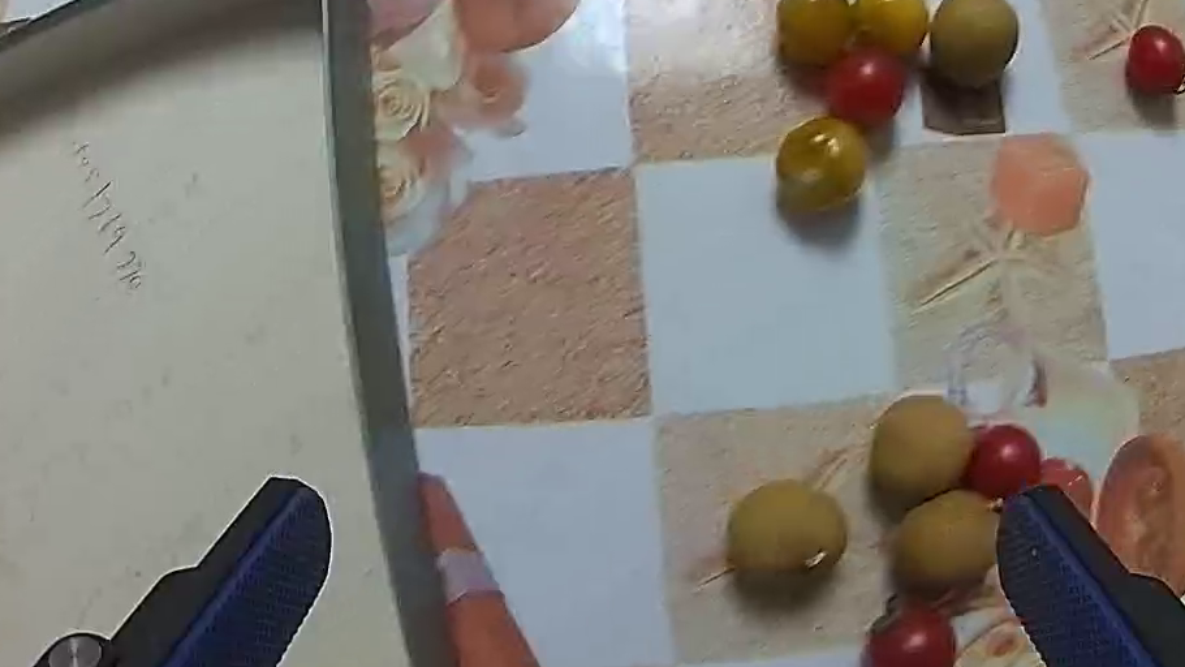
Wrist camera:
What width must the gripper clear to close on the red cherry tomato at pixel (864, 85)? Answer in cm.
~2.1 centimeters
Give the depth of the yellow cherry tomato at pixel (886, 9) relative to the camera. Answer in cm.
~20.1 centimeters
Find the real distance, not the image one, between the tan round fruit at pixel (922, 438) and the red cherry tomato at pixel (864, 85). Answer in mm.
~89 millimeters
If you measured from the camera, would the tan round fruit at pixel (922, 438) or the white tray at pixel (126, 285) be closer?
The tan round fruit
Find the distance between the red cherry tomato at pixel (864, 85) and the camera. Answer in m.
~0.199 meters
